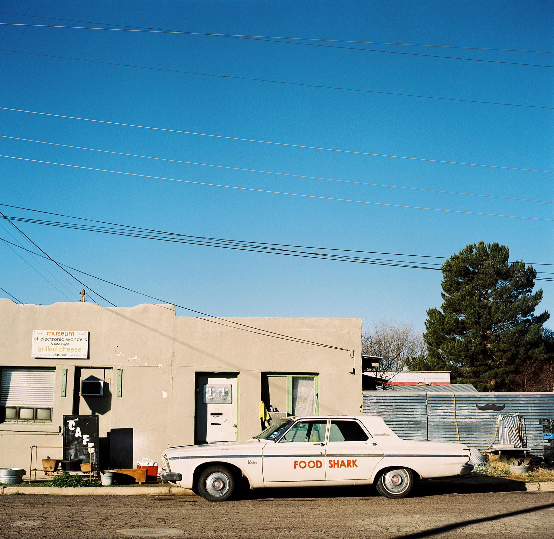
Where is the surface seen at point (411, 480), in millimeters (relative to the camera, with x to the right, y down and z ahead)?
(2352, 3683, 9453)

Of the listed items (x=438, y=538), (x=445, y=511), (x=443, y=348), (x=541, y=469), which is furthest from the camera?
(x=443, y=348)

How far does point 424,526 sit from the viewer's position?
23.5ft

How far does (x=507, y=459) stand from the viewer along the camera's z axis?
12727mm

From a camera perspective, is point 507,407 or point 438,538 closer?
point 438,538

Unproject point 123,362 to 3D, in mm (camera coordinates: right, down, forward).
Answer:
(-3736, 2278, 13227)

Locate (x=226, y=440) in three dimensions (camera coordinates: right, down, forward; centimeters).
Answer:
(-123, 418, 1323)

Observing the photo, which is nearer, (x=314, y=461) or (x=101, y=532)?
(x=101, y=532)

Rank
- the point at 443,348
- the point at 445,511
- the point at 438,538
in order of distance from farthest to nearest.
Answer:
the point at 443,348 → the point at 445,511 → the point at 438,538

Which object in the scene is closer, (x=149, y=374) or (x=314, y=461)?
(x=314, y=461)

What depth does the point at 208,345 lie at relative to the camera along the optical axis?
13.5m

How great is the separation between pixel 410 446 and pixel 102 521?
5.20 m

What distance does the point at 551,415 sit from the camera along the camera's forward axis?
45.3 ft

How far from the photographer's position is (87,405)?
13.2m

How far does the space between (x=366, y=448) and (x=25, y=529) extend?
5389mm

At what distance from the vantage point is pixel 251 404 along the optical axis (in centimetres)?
1317

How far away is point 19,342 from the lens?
43.3ft

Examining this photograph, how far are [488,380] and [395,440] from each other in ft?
97.9

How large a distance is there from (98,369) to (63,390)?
0.92 m

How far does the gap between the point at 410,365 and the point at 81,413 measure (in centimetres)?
3213

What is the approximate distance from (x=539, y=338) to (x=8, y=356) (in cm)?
3476

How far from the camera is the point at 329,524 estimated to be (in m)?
7.37

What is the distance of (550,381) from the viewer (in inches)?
1458
